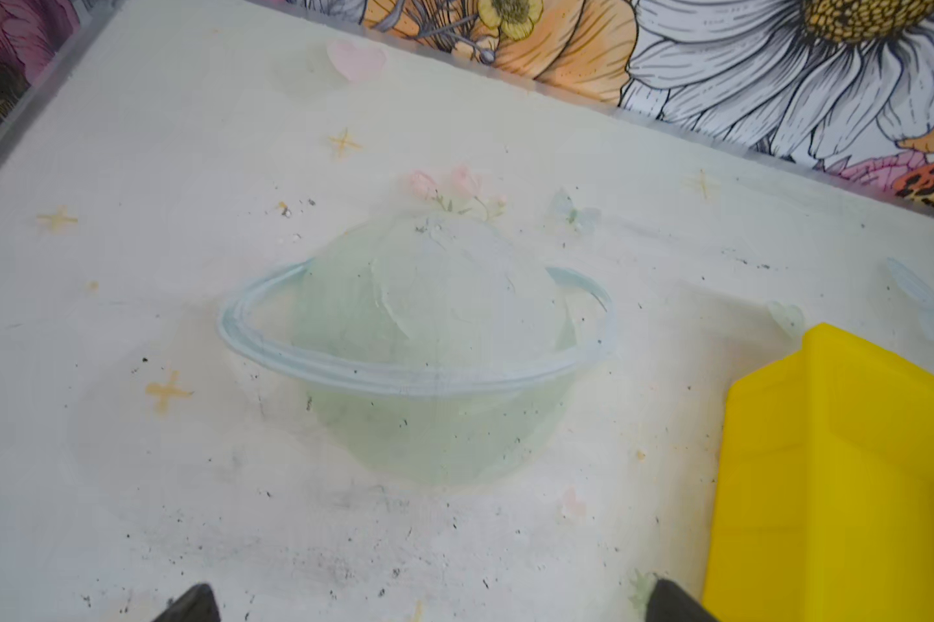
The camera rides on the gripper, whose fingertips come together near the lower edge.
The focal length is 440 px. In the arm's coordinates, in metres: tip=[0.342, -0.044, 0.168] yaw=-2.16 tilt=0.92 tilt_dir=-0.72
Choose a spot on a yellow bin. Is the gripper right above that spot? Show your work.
Yellow bin: pixel (872, 525)
Spot straight below the gripper: (381, 597)
Offset right in the picture ≈ 0.331 m
Offset up in the picture ≈ 0.037 m
Picture right, in the arm's axes = (cos(yaw), sin(yaw)) = (cos(-2.16), sin(-2.16)) = (-0.556, -0.831)
Picture up, in the arm's axes = (-sin(yaw), cos(yaw)) = (0.831, -0.556)
Move = offset right × picture right + offset up × picture up = 0.331 × (-0.556, -0.831) + 0.037 × (0.831, -0.556) = (-0.153, -0.296) m
New position = tip + move = (0.342, -0.044) + (-0.153, -0.296) = (0.189, -0.340) m
Length of the move = √((-0.153)² + (-0.296)²) = 0.333 m
Lined up (within 0.02 m)? 0.333 ≥ 0.02, so no
